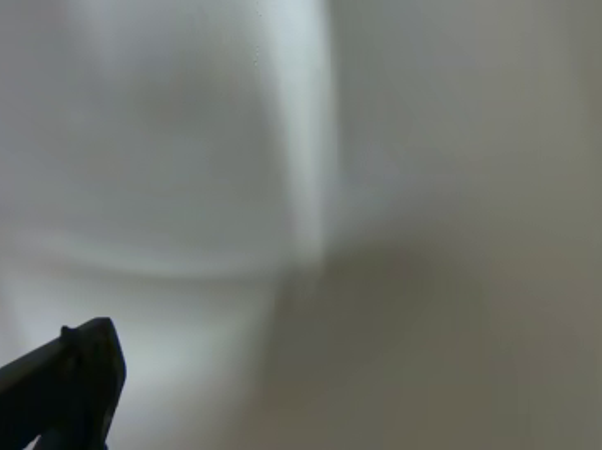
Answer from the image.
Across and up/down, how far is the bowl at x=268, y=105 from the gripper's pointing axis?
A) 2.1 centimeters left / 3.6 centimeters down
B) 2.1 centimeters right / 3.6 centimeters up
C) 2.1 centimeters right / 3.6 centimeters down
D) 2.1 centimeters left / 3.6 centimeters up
D
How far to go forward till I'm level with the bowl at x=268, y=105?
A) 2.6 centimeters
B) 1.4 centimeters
A
